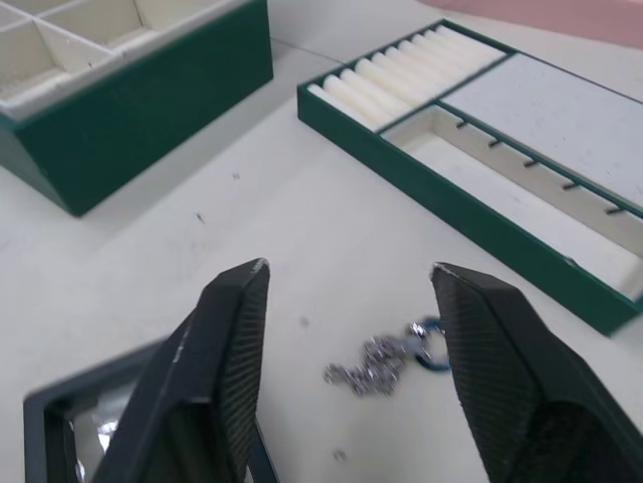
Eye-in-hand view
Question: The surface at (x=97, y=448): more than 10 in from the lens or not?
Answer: No

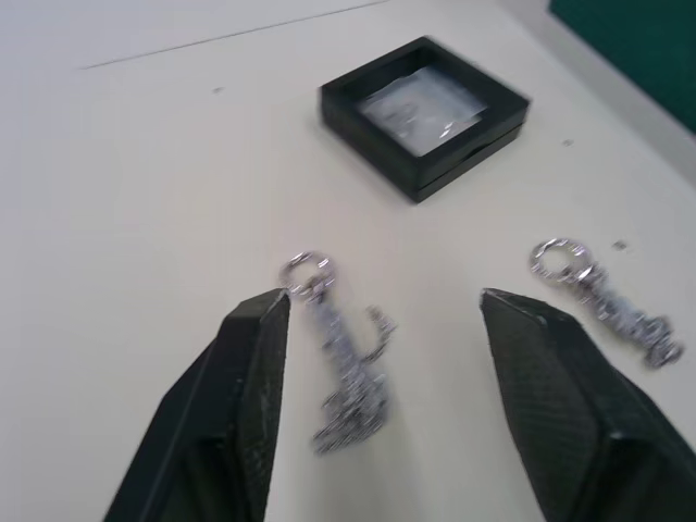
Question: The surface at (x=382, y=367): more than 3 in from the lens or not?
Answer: Yes

